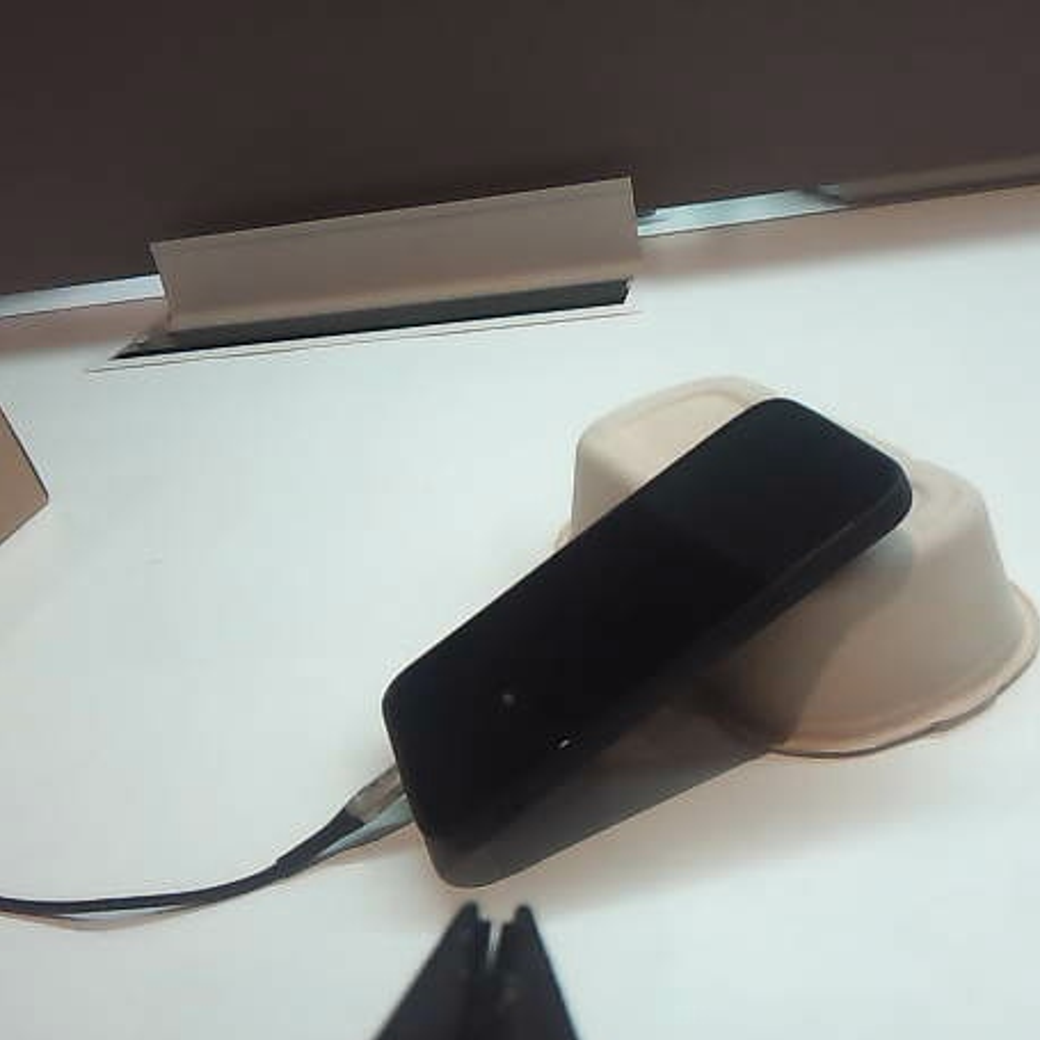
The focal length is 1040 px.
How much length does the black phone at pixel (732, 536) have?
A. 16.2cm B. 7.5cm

A

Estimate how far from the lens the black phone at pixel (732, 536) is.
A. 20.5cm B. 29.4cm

B

